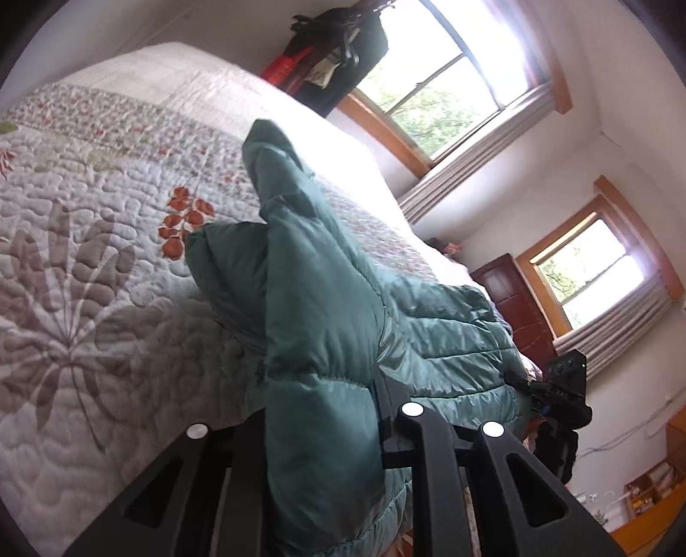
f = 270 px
Camera-wise, the dark red cabinet at column 517, row 308 or the teal puffer jacket at column 327, row 308, which is closer?
A: the teal puffer jacket
B: the dark red cabinet
A
Of the two, the point at column 368, row 172 and the point at column 501, row 220, which is closest to the camera?
A: the point at column 368, row 172
B: the point at column 501, row 220
A
how far is the point at column 355, row 85 from the dark red cabinet at column 517, row 308 in real life
A: 2465 millimetres
B: 1682 millimetres
C: 3611 millimetres
D: 5291 millimetres
A
So how far away from us is the point at column 329, row 319 in this picture?
A: 91 millimetres
B: 47 millimetres
C: 176 millimetres
A
I'm checking: the point at column 355, row 85 further than 1000 millimetres from the camera?
A: No
B: Yes
B
Is the point at column 420, row 433 less than 110 millimetres away from where the picture was taken?
A: No
B: Yes
B
How far is the point at column 329, row 319 from the teal puffer jacket at column 327, row 308? I need it in millimetres.
4 millimetres
